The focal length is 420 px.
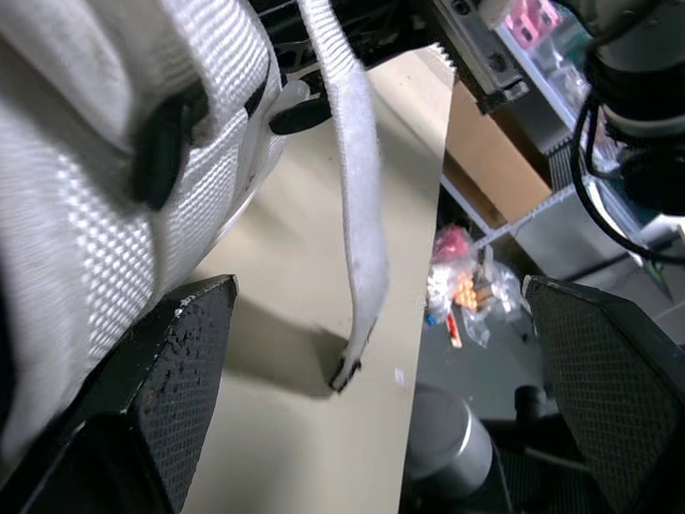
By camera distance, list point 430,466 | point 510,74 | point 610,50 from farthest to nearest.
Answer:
point 430,466 > point 610,50 > point 510,74

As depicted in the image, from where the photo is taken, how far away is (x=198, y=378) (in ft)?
0.246

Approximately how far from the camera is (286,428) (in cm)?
12.0

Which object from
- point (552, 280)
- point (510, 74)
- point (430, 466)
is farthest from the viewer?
point (430, 466)

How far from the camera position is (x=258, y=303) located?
0.135 m

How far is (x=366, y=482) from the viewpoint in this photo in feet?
0.425

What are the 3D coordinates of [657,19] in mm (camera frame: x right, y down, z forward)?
(135, -102, 179)

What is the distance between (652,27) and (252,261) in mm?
199

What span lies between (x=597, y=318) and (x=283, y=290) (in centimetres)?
9.6

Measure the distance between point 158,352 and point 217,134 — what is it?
3.4 cm

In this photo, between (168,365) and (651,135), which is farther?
(651,135)

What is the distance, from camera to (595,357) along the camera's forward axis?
0.241ft

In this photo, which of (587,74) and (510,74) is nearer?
(510,74)

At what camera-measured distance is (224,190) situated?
77 millimetres

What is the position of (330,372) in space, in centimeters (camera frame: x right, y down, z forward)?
(-0.5, 3.8, 14.1)

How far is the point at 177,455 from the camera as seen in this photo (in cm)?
6.6

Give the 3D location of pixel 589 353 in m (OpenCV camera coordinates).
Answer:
(0.044, 0.017, 0.075)

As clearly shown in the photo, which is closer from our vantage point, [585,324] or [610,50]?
[585,324]

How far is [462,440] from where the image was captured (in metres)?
0.304

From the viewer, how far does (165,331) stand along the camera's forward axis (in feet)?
0.215

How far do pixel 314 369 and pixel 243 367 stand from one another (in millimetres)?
26

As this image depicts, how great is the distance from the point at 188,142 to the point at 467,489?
318 mm
